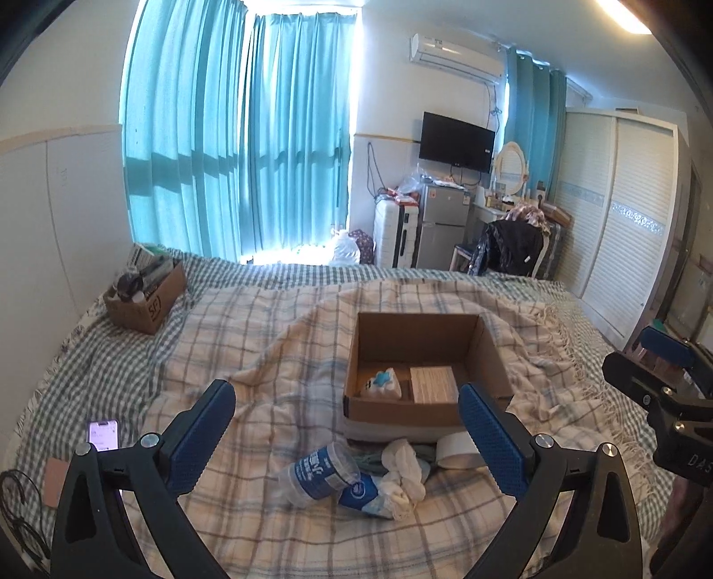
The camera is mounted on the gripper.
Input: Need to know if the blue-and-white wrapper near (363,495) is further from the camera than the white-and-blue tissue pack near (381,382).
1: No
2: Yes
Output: 1
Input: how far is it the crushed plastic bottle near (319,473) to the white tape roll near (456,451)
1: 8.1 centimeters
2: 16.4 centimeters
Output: 2
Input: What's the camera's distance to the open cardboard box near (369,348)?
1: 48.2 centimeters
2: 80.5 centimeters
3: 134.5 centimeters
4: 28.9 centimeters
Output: 1
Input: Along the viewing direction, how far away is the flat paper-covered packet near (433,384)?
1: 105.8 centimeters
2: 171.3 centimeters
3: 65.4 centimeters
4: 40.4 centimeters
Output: 4
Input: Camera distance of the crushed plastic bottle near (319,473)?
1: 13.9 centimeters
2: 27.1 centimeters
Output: 2
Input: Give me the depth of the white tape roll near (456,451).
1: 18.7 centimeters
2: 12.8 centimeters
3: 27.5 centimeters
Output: 3
